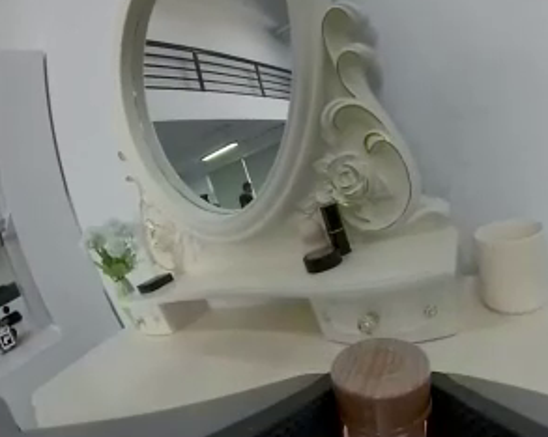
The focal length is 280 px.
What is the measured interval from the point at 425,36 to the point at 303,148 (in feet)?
0.748

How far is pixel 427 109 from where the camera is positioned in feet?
1.036

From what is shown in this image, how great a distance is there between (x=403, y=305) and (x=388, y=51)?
0.325 m

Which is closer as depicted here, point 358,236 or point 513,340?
point 513,340

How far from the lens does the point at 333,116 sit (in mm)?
375

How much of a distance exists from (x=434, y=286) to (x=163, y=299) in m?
0.501

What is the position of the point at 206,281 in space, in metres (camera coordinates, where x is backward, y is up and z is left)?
(-0.546, -0.113, 0.127)

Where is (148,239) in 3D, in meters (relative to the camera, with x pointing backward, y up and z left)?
(-0.767, -0.052, 0.326)

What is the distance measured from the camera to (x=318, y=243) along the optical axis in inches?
15.96

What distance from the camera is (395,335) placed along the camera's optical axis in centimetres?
27.5

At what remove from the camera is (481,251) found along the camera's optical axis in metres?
0.250

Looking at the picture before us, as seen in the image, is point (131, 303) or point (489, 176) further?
point (131, 303)

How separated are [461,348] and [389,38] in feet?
1.297

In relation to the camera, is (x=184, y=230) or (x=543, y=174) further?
(x=184, y=230)

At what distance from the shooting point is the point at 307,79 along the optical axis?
37.8 centimetres

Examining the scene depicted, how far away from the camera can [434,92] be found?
12.03 inches

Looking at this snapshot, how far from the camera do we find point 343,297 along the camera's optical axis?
305mm
